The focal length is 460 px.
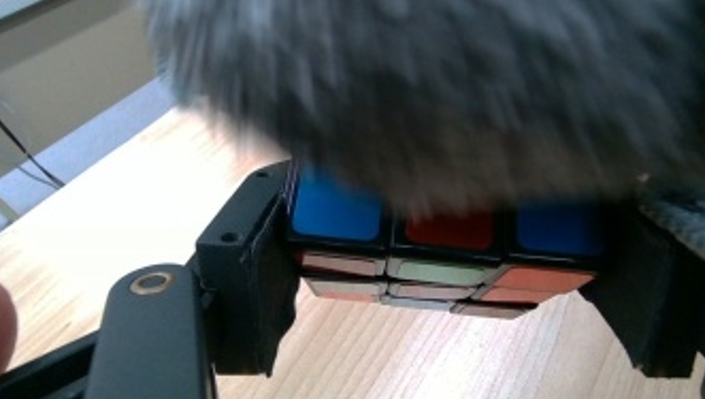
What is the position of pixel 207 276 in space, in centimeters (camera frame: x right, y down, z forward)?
(-2.3, 1.2, 7.7)

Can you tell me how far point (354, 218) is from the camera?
0.086m

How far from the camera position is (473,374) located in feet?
0.662

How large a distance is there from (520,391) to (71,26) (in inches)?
62.23

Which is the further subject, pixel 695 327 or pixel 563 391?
pixel 563 391

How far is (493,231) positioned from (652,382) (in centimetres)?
14.8

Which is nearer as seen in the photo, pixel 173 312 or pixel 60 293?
pixel 173 312

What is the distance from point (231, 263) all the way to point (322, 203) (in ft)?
0.068

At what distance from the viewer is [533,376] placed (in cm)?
19.2

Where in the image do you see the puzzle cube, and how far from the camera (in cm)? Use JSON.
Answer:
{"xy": [448, 250], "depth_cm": 8.3}

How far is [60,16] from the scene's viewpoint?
134.2 centimetres

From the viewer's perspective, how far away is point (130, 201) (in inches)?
15.82

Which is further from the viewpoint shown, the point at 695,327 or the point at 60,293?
the point at 60,293

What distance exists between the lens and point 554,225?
0.270ft

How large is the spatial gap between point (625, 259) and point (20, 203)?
5.662 ft

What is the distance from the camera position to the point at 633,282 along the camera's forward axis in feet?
0.253

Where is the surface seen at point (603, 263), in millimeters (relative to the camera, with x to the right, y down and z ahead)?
(46, 12, 81)

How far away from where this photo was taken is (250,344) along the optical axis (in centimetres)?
8.0
